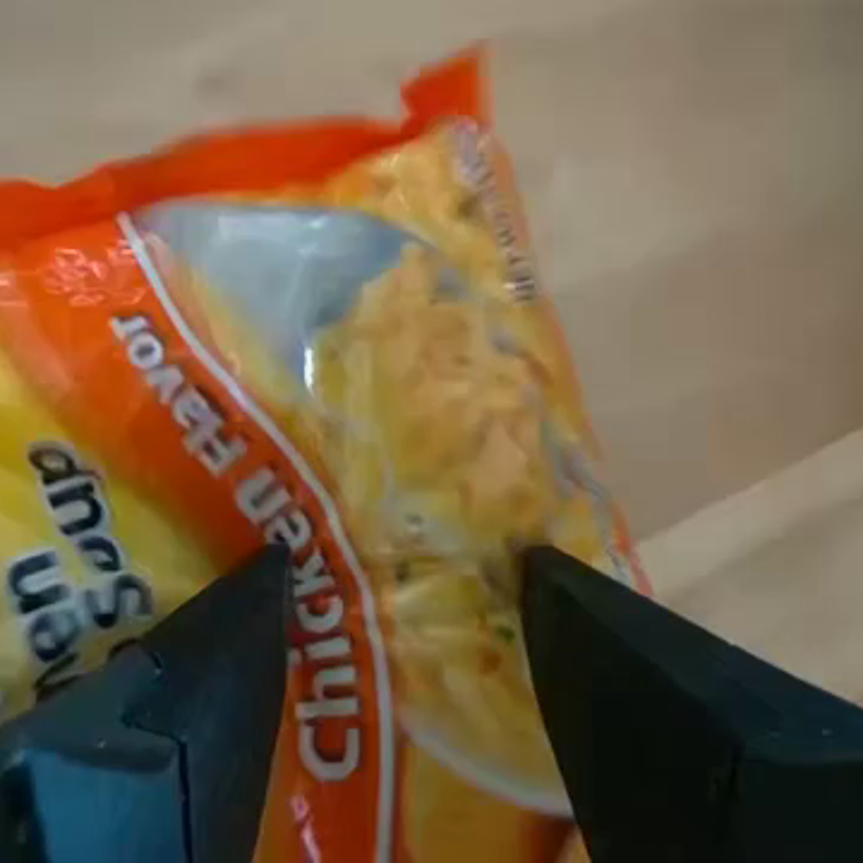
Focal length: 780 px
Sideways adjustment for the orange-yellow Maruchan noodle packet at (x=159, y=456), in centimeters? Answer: 3.3 to the left
